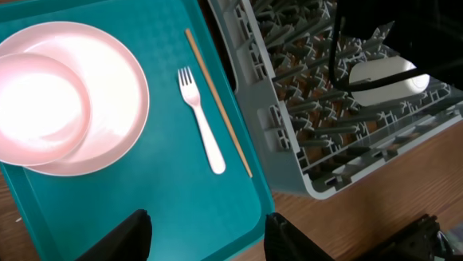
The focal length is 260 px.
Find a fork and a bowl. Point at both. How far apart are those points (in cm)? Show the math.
Fork: at (189, 89), depth ~ 37.1 cm
Bowl: at (26, 103), depth ~ 30.4 cm
Gap in the image plane ~ 18.9 cm
Depth gap = 37.1 - 30.4 = 6.7 cm
Distance = sqrt(gap in the image plane**2 + depth gap**2) = sqrt(18.9**2 + 6.7**2) = 20.1 cm
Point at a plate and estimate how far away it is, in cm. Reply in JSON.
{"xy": [72, 42], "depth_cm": 32.4}
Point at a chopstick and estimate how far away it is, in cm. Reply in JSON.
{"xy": [187, 31], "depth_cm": 37.8}
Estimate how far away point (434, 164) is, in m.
0.545
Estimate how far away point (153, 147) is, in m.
0.357
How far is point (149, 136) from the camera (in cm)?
35.6
